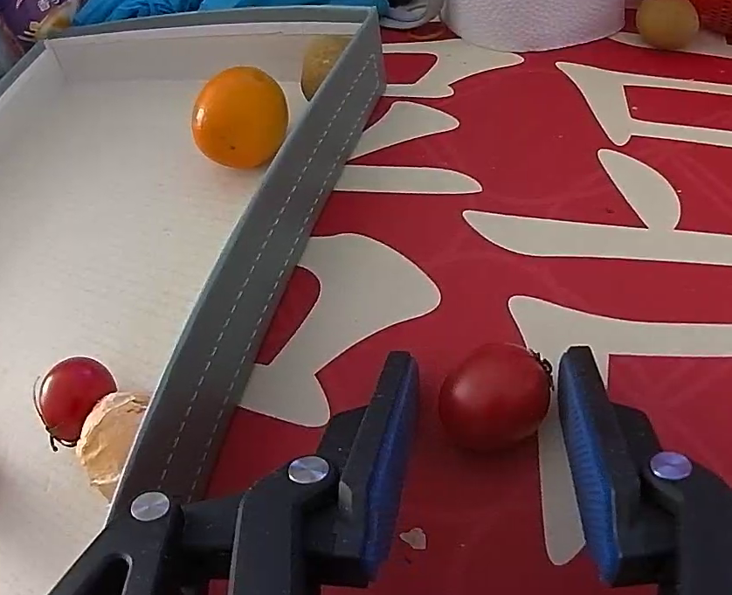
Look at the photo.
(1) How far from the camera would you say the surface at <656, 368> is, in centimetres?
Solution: 11.9 cm
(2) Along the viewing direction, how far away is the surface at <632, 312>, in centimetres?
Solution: 12.9 cm
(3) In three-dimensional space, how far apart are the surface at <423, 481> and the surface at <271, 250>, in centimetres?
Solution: 7.0 cm
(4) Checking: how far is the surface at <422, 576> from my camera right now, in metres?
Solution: 0.108 m
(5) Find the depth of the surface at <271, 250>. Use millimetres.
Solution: 142 mm
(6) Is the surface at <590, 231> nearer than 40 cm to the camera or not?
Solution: yes
